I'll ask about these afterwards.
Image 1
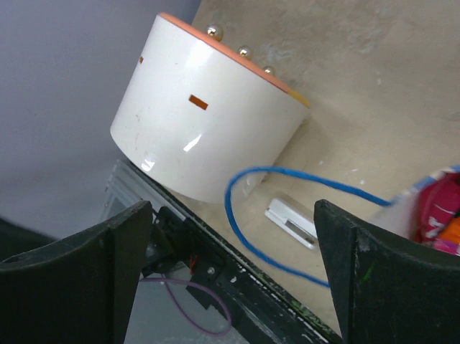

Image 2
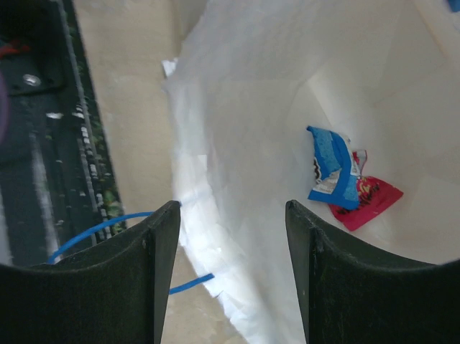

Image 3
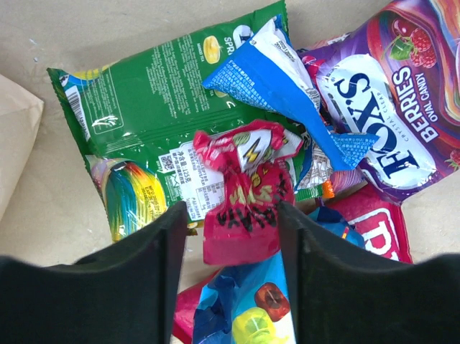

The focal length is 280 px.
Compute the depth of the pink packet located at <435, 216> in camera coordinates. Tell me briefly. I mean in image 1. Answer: I'd estimate 28.4 cm.
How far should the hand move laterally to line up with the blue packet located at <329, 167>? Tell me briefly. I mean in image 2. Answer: I'd say 12.4 cm right.
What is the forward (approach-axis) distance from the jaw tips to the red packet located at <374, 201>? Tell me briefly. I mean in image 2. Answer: That'd be 12.5 cm.
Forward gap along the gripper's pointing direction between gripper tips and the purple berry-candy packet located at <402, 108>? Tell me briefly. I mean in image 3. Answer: I'd say 6.3 cm.
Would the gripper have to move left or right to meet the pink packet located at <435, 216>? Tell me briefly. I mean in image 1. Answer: It's right for the pink packet located at <435, 216>.
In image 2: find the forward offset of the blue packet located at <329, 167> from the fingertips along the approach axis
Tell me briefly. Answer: Approximately 15.6 cm.
